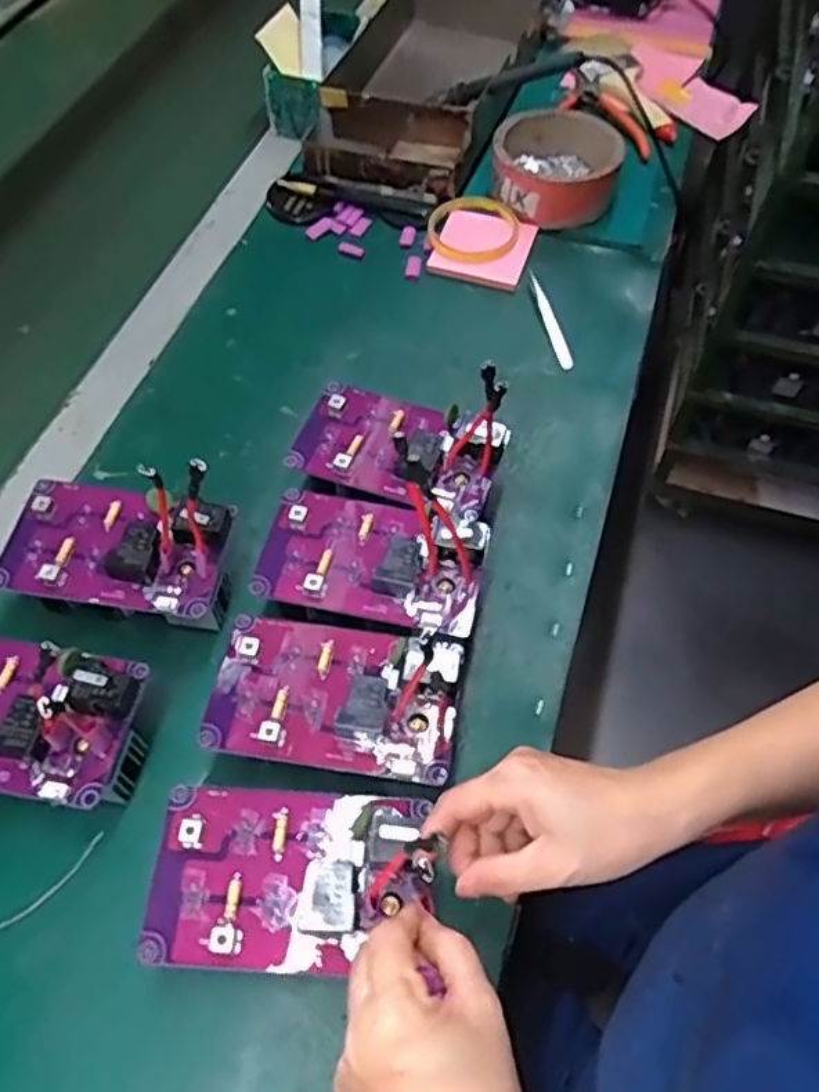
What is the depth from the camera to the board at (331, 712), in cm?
43.8
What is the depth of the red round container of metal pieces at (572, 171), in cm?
75.6
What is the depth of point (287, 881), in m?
0.372
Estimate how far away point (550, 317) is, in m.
0.674
